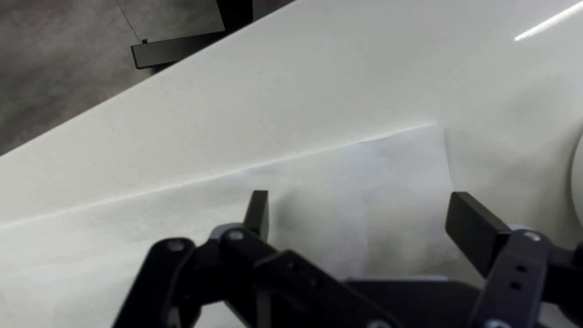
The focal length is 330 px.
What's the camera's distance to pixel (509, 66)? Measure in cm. 18.9
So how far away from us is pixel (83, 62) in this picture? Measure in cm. 100.7
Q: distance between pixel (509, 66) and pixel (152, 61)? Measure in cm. 98.2
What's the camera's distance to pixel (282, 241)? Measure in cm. 18.4
